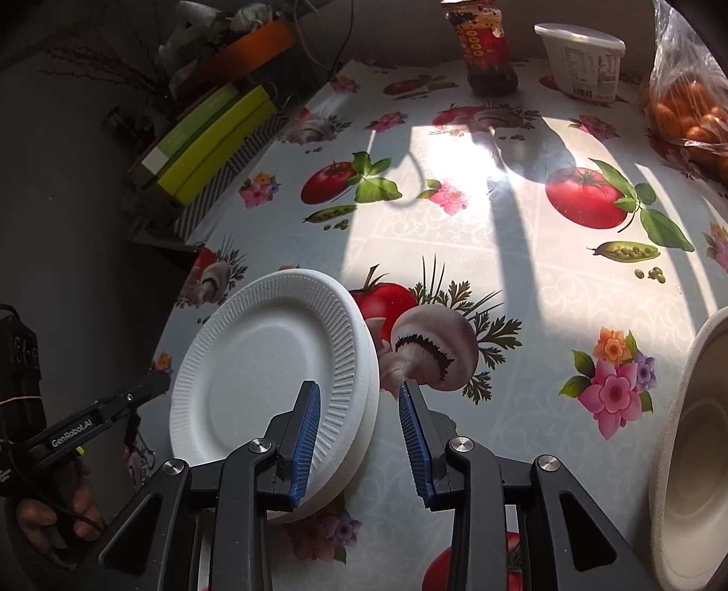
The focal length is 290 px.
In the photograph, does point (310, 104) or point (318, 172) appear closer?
point (318, 172)

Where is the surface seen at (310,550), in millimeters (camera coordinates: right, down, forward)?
(-30, 148, 121)

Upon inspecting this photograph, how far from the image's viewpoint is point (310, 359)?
175 millimetres

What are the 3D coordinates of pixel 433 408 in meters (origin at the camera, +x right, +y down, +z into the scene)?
(0.037, 0.058, 0.142)

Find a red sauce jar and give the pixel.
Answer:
[489, 46]

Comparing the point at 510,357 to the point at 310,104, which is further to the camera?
the point at 310,104

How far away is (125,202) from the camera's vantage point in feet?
2.327

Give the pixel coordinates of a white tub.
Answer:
(582, 60)

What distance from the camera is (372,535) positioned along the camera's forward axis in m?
0.116

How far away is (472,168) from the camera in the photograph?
0.720 ft

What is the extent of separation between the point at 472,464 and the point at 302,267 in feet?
0.677

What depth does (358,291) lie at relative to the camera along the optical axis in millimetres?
203

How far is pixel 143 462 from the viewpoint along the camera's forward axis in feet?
0.700

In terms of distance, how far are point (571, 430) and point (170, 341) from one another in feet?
1.207

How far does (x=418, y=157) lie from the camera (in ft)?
0.837

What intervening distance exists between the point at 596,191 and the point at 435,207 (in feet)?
0.434

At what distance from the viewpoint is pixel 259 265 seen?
0.887ft

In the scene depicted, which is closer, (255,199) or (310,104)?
(255,199)

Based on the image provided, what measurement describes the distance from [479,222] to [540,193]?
0.186 feet
